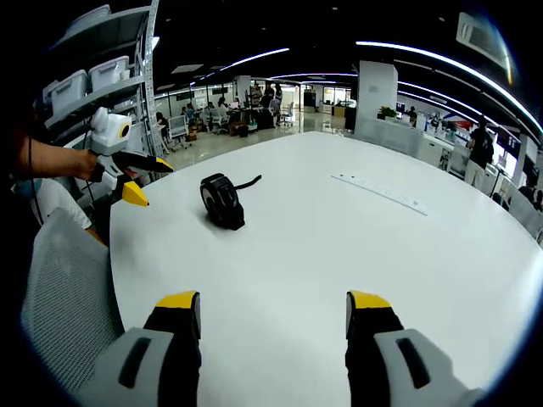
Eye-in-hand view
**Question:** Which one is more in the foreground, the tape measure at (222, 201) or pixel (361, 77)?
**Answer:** tape measure at (222, 201)

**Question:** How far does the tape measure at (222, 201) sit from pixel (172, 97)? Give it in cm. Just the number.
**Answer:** 665.2

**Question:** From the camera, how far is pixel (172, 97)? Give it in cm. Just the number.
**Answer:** 452.5

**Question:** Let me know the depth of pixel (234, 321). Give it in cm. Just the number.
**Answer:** 17.8

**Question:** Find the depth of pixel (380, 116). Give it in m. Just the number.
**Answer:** 3.518

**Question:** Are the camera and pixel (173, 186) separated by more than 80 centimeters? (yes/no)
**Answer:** No

